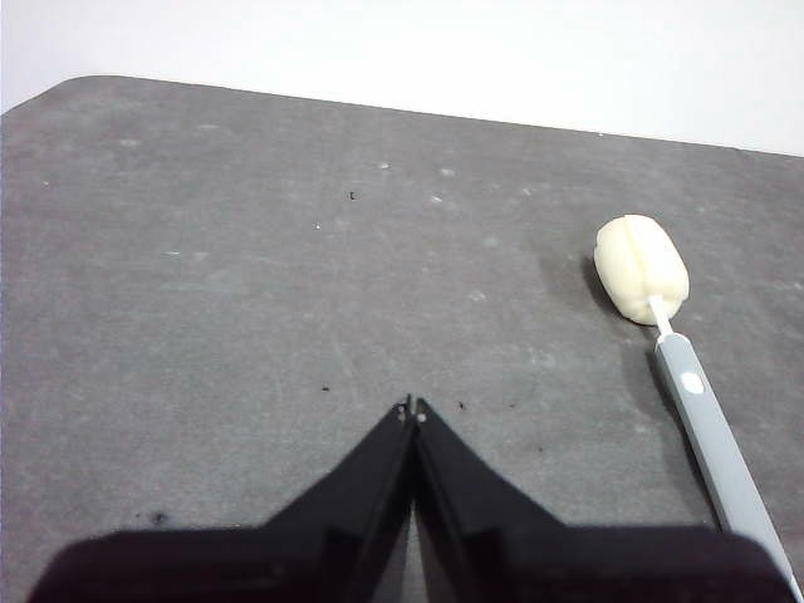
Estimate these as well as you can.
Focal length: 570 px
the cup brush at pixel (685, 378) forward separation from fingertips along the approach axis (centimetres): 16.6
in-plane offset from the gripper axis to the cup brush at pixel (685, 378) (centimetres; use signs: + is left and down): (-15.1, 7.8)
